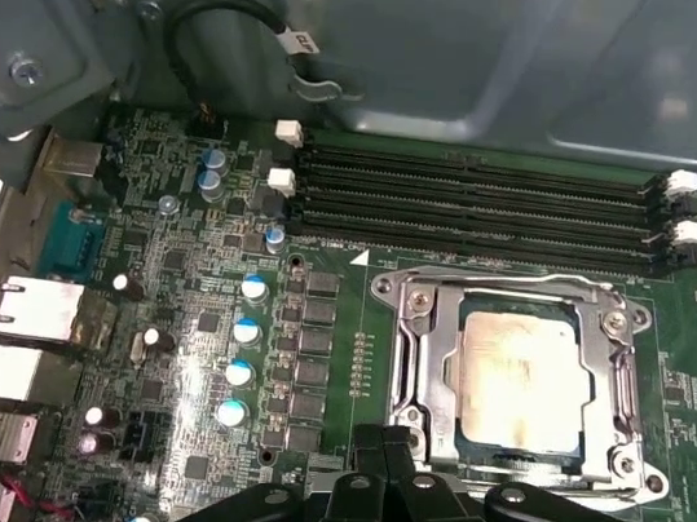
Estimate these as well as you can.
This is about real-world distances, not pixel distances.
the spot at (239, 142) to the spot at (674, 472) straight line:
8 in
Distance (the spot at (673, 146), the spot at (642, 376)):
3 in
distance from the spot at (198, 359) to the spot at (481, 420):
4 in
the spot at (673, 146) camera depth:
8 in
